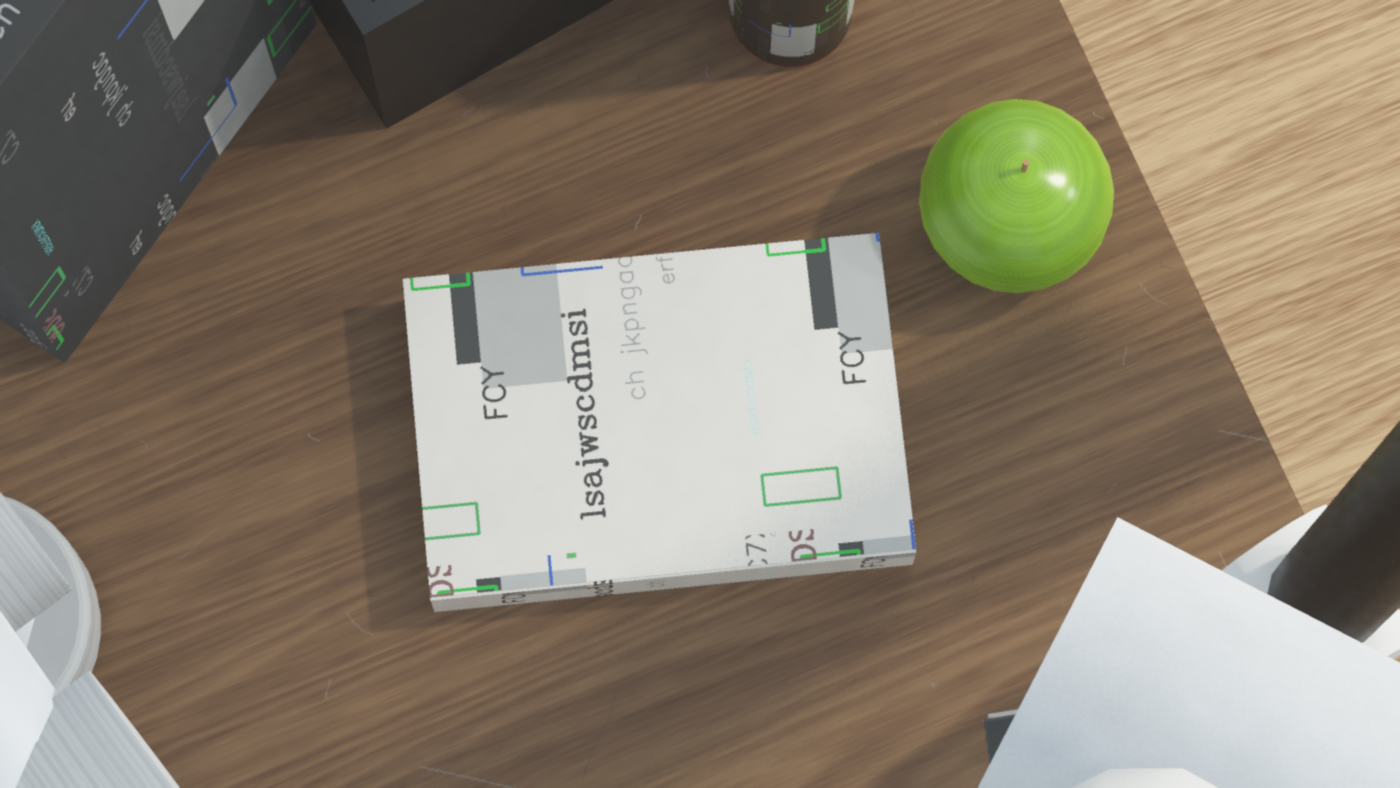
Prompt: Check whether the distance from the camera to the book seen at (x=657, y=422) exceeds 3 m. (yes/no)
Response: No.

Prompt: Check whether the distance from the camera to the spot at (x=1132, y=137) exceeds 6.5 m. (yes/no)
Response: No.

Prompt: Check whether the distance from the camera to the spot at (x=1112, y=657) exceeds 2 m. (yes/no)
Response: No.

